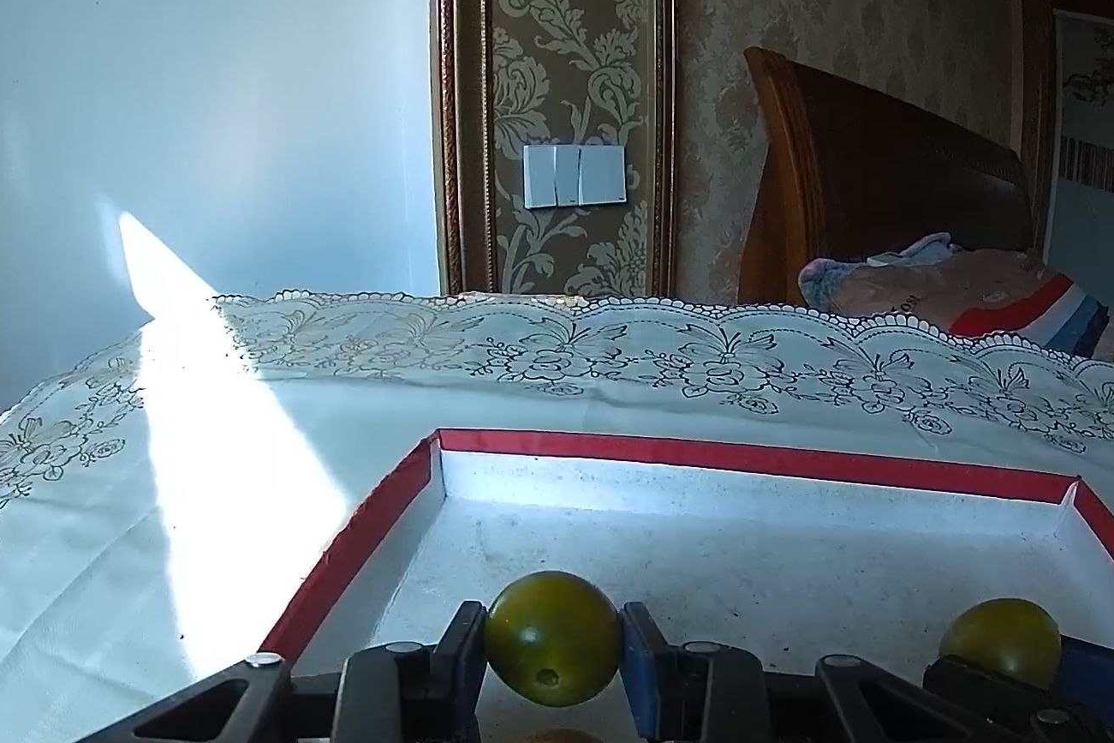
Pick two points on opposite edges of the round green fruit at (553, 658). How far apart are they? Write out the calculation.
Actual size ≈ 3.1 cm
Edges: (553, 571), (553, 707)
Size in the image = 707 − 571 = 136 px
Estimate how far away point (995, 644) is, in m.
0.123
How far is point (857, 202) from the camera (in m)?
1.113
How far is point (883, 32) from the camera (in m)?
1.164
